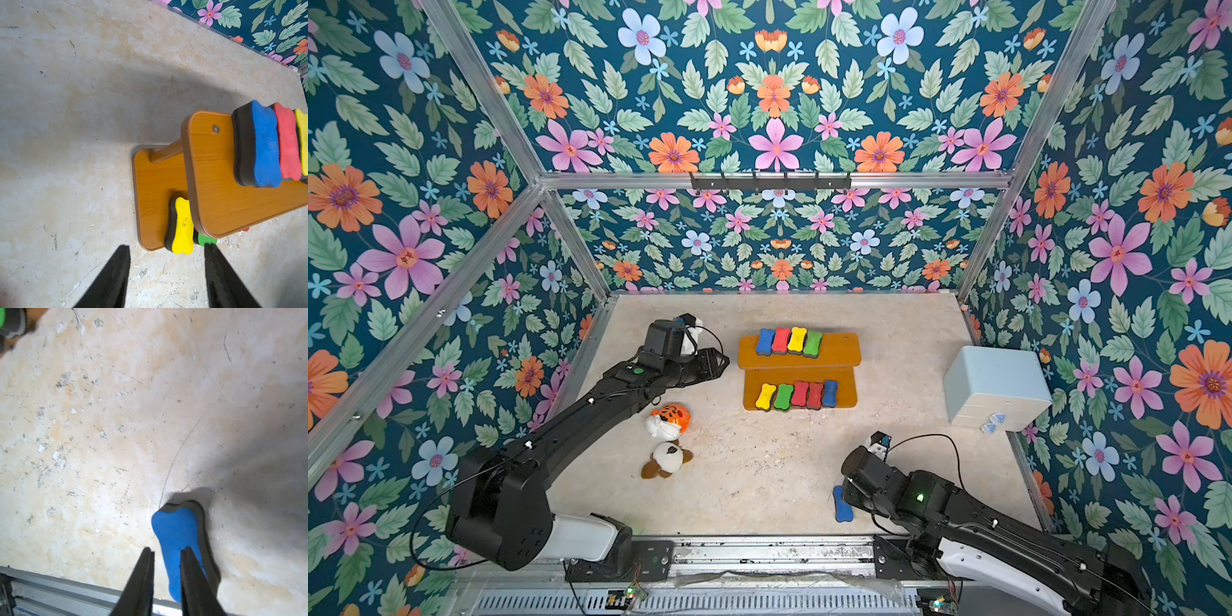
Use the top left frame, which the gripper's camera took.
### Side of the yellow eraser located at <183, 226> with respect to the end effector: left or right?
Right.

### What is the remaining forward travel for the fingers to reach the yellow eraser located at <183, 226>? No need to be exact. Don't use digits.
Eleven centimetres.

